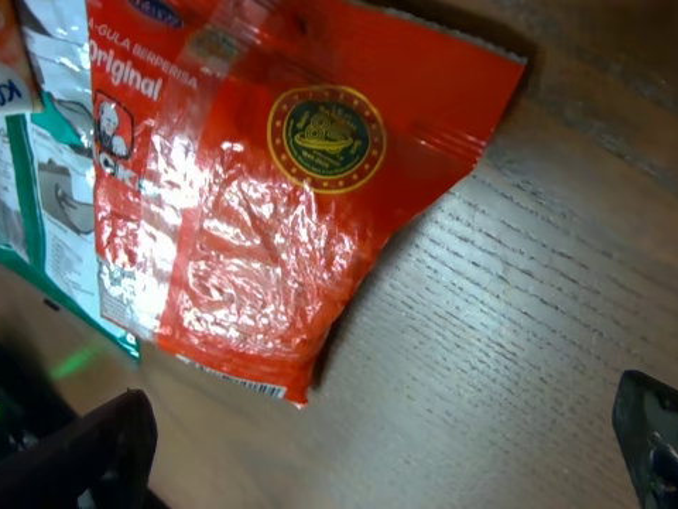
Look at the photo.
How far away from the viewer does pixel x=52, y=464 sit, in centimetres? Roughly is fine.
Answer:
Depth: 7 centimetres.
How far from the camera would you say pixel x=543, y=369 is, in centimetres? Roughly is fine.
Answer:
14 centimetres from the camera.
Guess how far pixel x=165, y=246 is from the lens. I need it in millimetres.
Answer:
Maybe 142 millimetres.
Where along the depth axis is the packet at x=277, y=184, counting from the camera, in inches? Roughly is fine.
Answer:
Close to 5 inches.
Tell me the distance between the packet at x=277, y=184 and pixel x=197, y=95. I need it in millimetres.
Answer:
It's about 29 millimetres.
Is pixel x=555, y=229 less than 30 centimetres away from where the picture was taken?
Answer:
yes
